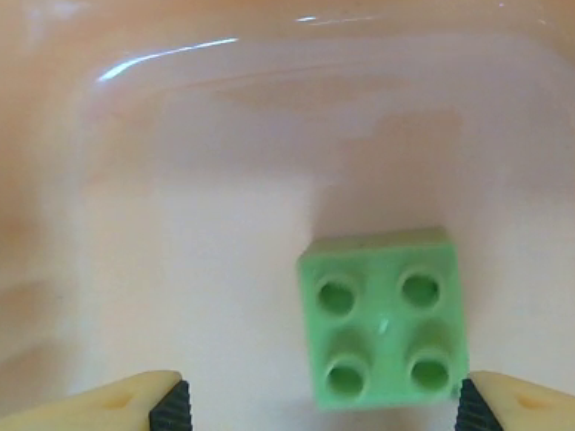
depth from camera for the spot at x=543, y=288
Measure in cm. Digits only. -> 12.4
distance camera the spot at x=18, y=245
Measure in cm. Digits only. -> 14.1
The lime green lego: more than 25 centimeters from the lens or not? Answer N/A if you can't see it. -> No.
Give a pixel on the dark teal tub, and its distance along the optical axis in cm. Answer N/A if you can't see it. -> N/A
